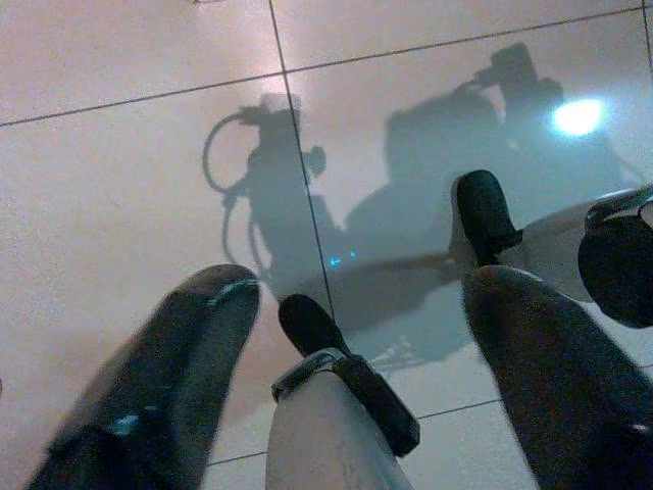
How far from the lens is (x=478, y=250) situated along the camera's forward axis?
0.630 m

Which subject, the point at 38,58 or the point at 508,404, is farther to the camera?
the point at 38,58

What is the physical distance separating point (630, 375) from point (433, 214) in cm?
59.1

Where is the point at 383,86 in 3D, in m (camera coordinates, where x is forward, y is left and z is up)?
(0.611, -0.074, 0.234)

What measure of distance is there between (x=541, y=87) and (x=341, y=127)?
31.3 cm

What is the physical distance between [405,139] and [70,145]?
48.9 cm

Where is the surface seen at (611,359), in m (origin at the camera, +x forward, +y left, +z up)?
(0.065, -0.044, -0.018)

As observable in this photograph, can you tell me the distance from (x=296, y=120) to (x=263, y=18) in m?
0.150

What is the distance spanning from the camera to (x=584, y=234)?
0.357 metres

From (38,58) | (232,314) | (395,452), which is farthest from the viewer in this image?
(38,58)

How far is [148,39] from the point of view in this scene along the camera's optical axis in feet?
1.913

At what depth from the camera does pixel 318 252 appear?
63.7 centimetres

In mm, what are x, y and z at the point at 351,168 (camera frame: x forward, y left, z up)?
(622, -28, 113)

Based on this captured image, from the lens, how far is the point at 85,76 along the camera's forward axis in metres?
0.583

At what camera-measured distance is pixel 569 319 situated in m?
0.073

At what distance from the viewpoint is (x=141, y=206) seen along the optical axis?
606mm

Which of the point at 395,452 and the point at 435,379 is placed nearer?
the point at 395,452

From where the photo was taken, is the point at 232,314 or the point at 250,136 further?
the point at 250,136

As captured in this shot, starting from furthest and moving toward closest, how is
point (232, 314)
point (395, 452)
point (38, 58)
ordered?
point (38, 58) → point (395, 452) → point (232, 314)

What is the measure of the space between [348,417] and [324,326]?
0.400 m

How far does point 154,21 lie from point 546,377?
26.64 inches

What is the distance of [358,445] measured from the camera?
0.193 meters

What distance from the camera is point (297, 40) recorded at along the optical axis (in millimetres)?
596
